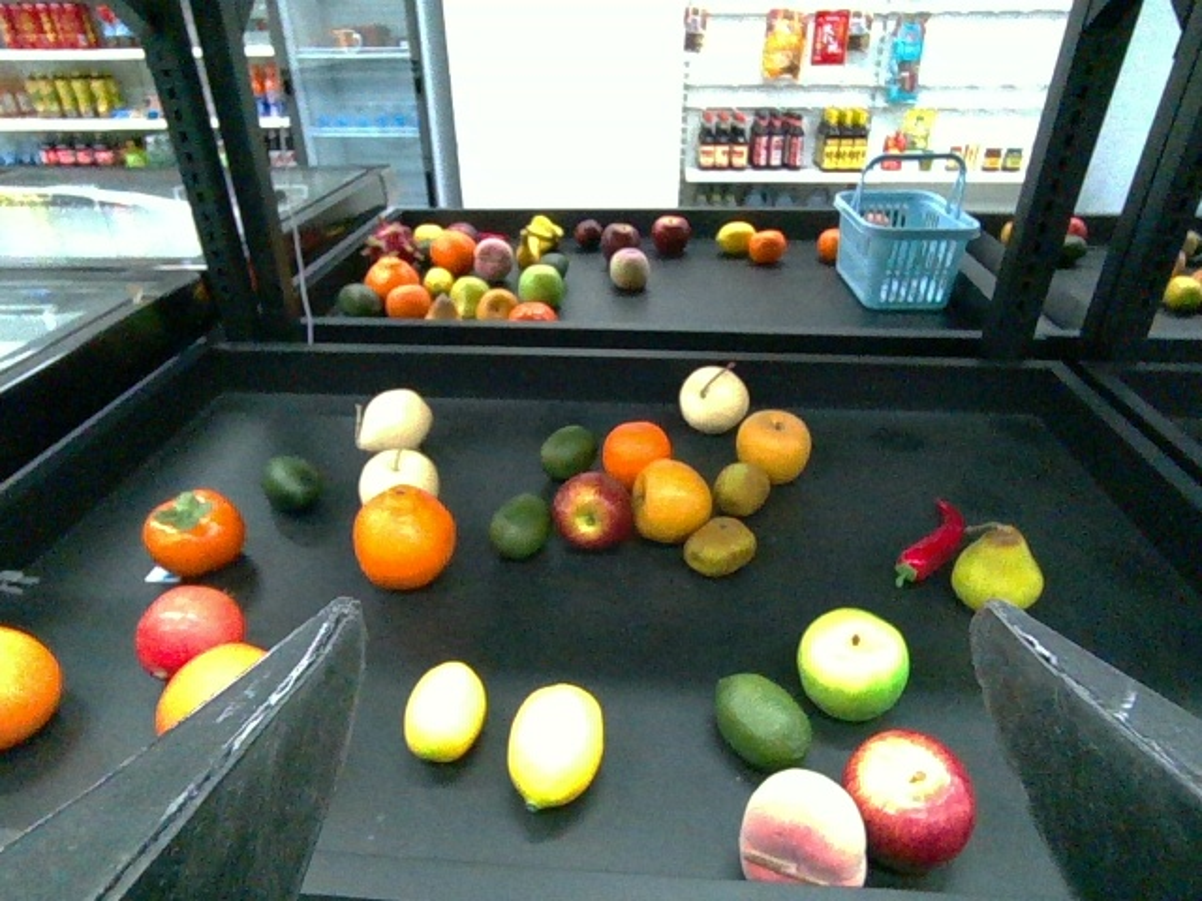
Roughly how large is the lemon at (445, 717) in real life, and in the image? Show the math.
Real size ≈ 7.3 cm
Opposite edges: (445, 663), (445, 761)
Apparent size = 761 - 663 = 98 px
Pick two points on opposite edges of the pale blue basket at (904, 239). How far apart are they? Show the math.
Real size ≈ 23.0 cm
Opposite edges: (840, 232), (977, 232)
Apparent size = 977 - 840 = 137 px
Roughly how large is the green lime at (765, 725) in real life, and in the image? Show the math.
Real size ≈ 8.1 cm
Opposite edges: (720, 680), (801, 761)
Apparent size = √((801 - 720)² + (761 - 680)²) = 115 px
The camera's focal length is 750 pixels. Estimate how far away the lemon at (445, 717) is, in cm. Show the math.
Distance = focal length · real size / apparent size = 750 · 7.3 / 98 = 55.9 cm
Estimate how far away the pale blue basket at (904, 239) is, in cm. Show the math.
Distance = focal length · real size / apparent size = 750 · 23.0 / 137 = 125.9 cm
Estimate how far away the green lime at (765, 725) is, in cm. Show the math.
Distance = focal length · real size / apparent size = 750 · 8.1 / 115 = 52.8 cm
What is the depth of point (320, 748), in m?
0.087
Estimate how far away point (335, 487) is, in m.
0.870
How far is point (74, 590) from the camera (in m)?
0.722
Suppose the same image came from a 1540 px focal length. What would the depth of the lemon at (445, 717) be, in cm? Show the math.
Distance = focal length · real size / apparent size = 1540 · 7.3 / 98 = 114.7 cm
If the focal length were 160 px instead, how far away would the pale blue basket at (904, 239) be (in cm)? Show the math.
Distance = focal length · real size / apparent size = 160 · 23.0 / 137 = 26.9 cm
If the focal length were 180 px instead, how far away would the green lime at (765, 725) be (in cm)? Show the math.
Distance = focal length · real size / apparent size = 180 · 8.1 / 115 = 12.7 cm
